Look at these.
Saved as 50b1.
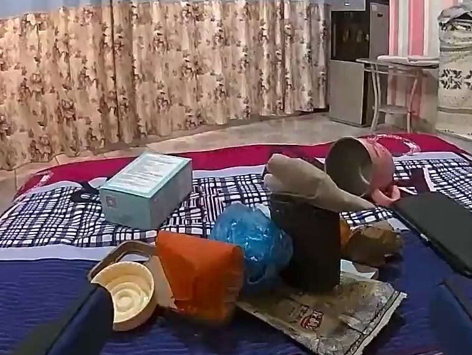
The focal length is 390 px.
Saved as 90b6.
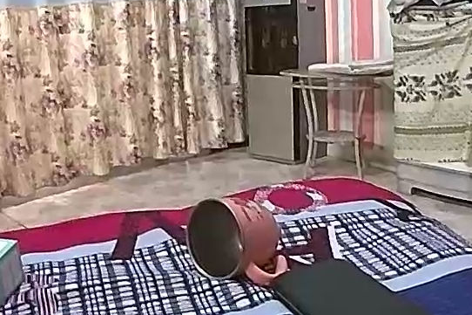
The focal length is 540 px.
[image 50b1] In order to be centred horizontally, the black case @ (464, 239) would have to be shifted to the left.
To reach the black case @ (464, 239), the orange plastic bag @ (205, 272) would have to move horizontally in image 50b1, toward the right.
